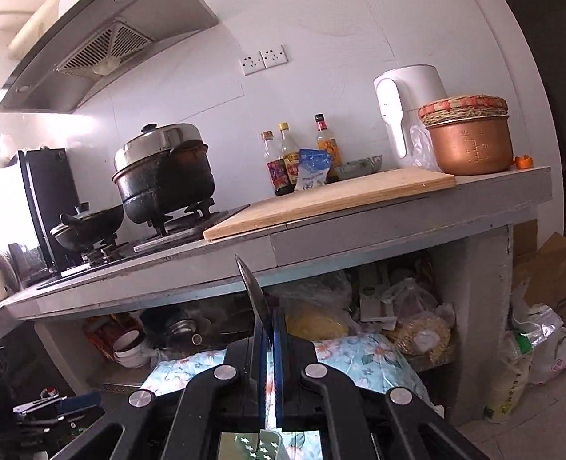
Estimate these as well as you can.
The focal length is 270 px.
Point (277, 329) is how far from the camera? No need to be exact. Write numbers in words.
Four inches
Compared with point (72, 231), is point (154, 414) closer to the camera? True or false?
True
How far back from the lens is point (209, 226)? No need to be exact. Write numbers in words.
Twenty-six inches
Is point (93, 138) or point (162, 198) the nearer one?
Point (162, 198)
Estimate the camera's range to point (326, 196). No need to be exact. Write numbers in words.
Nineteen inches
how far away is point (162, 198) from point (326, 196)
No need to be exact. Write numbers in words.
Sixteen inches
